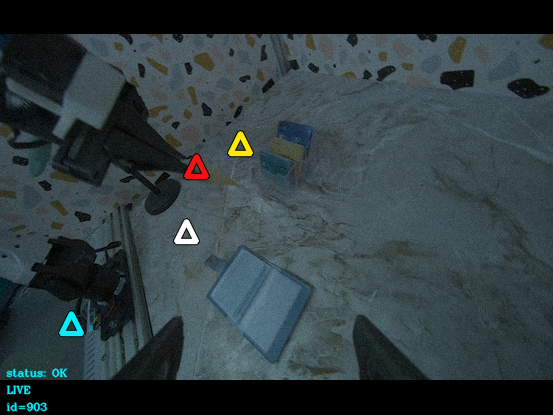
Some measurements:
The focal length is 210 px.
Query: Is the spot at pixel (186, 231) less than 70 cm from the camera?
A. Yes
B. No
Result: A.
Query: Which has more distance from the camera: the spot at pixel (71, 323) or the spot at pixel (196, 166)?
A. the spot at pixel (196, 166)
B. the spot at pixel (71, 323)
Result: B.
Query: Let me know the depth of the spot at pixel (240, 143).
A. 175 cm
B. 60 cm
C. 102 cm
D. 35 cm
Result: B.
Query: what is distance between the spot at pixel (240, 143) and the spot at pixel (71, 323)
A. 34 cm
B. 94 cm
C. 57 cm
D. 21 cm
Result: C.
